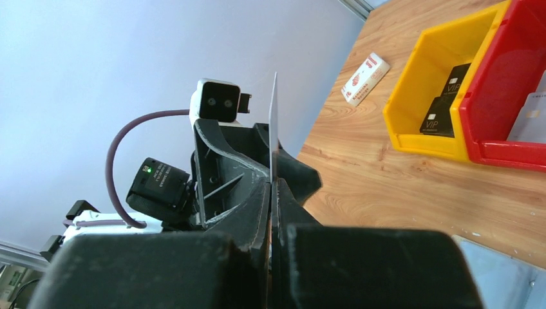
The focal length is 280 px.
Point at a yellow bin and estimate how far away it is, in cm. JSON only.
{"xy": [454, 43], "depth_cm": 38.9}
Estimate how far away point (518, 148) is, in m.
0.26
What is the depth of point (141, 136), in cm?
71.1
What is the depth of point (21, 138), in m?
0.64
